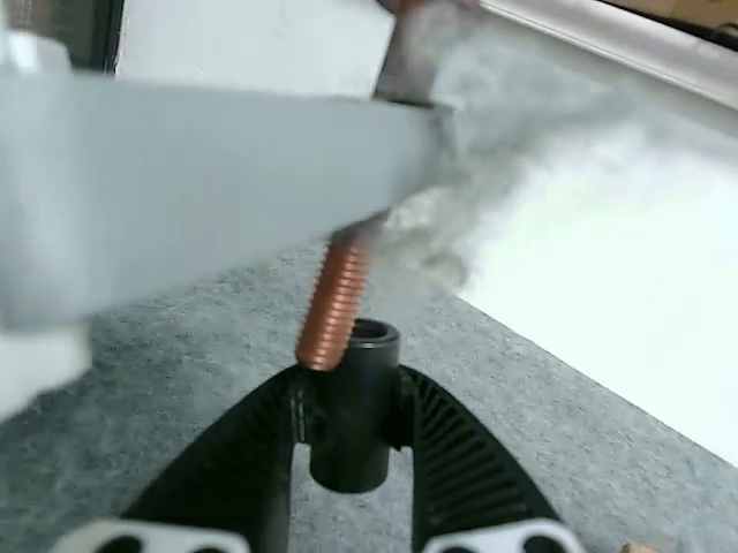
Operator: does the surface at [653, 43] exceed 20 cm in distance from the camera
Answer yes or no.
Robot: yes
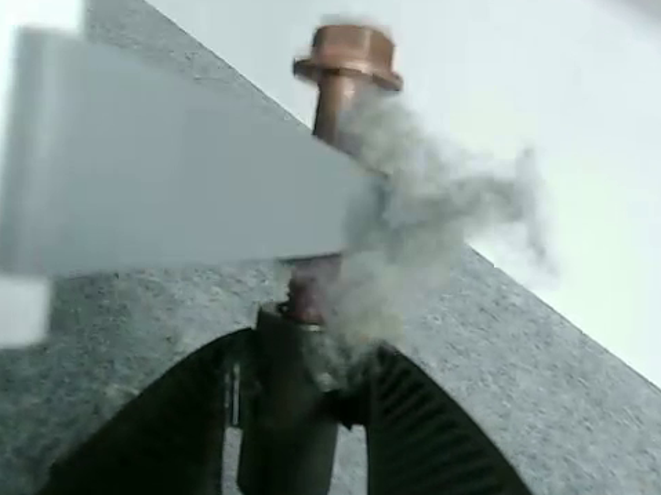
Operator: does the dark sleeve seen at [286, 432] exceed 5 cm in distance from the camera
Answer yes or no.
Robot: yes
